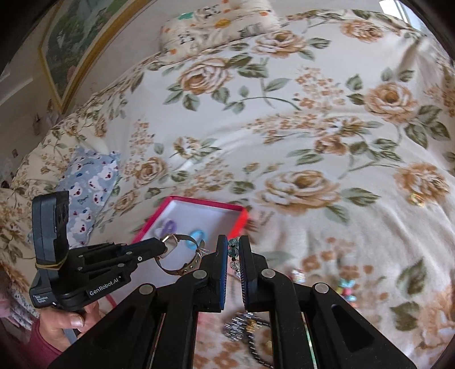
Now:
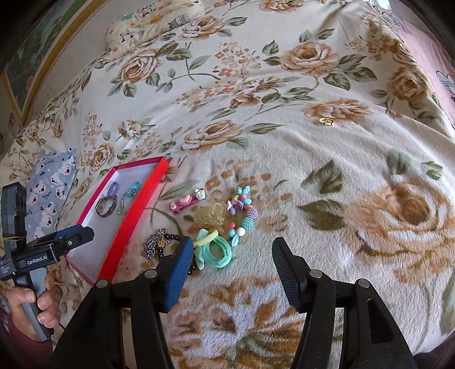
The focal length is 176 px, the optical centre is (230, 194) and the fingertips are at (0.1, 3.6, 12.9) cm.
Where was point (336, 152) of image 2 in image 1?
[425, 247]
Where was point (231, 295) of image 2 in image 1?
out of view
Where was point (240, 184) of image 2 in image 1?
[341, 272]
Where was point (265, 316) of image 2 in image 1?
out of view
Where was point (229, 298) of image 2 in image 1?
out of view
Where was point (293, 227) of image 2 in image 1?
[384, 328]
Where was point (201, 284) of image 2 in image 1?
out of view
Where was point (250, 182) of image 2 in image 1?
[353, 273]
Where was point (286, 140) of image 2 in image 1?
[386, 222]
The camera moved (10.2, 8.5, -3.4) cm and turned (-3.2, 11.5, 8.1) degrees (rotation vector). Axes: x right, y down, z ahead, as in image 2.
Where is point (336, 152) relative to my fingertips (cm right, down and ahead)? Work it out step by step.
Match in image 1: (425, 247)
Lens distortion: too large to triangulate
Depth by eye ≈ 20.3 cm
Right of the camera ≈ 14.4 cm
Down from the camera ≈ -5.8 cm
Offset = (right, down, depth) − fingertips = (14.4, -5.8, 20.3) − (0.1, 3.6, 12.9) = (14.3, -9.4, 7.4) cm
Between the fingers? no
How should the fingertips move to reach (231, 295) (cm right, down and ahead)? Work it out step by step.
Match in image 1: out of view, so can't triangulate
Depth by eye ≈ 13.7 cm
Right of the camera ≈ 0.0 cm
Down from the camera ≈ 8.9 cm
Offset = (right, down, depth) − fingertips = (0.0, 8.9, 13.7) − (0.1, 3.6, 12.9) = (-0.1, 5.3, 0.8) cm
Between the fingers? no
